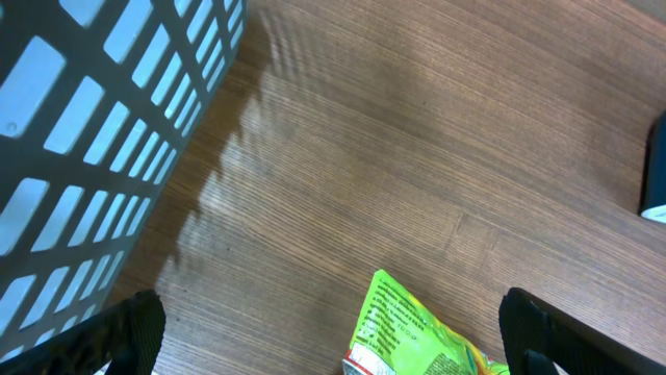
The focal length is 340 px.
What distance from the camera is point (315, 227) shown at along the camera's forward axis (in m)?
0.282

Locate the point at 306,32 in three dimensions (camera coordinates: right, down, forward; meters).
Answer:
(-0.025, -0.141, 0.304)

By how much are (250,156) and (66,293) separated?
15.6 cm

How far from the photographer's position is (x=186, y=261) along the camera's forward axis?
266 millimetres

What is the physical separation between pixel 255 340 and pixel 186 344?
52 millimetres

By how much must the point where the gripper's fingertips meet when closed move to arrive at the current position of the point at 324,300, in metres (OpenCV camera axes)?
(-0.007, 0.057, 0.179)

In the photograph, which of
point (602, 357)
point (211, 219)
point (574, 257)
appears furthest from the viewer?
point (574, 257)

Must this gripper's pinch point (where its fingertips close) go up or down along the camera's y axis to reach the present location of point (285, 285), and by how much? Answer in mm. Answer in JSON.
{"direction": "down", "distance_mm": 45}

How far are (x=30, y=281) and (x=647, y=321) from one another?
445 millimetres

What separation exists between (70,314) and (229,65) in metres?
0.201

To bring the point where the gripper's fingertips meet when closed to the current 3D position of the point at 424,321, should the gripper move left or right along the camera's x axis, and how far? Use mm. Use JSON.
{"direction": "right", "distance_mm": 69}

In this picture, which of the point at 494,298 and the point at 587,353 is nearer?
the point at 587,353

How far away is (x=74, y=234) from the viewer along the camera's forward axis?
14.5 centimetres

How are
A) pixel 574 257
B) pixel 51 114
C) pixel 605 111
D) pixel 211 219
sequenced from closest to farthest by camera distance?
pixel 51 114
pixel 211 219
pixel 574 257
pixel 605 111

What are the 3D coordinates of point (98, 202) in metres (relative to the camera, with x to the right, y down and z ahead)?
(-0.109, 0.006, 0.154)

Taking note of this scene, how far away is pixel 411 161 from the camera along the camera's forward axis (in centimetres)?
29.9

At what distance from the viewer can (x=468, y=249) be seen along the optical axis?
294mm

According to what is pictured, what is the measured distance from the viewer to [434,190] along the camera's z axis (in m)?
0.298

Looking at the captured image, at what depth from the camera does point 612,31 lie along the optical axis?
13.45 inches

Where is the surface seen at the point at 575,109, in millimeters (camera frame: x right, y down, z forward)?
(235, -77, 325)

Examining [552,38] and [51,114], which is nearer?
[51,114]

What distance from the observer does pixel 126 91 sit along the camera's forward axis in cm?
13.5

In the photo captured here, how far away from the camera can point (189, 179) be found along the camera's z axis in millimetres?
275

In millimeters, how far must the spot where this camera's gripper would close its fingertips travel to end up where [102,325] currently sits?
54

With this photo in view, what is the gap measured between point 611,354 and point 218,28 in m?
0.223

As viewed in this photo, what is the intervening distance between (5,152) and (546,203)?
0.359 meters

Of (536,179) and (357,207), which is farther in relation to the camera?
(536,179)
